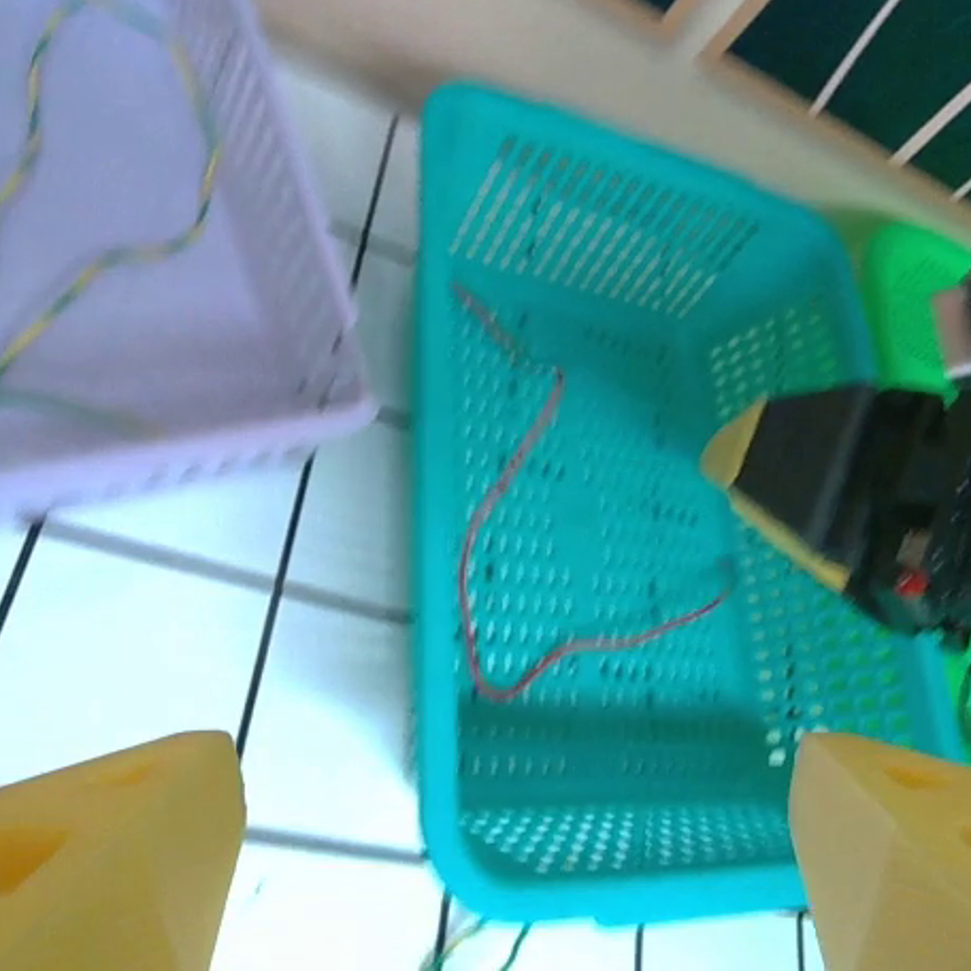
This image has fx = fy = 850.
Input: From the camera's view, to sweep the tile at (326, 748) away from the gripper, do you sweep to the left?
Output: yes
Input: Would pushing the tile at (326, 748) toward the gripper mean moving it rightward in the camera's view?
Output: yes
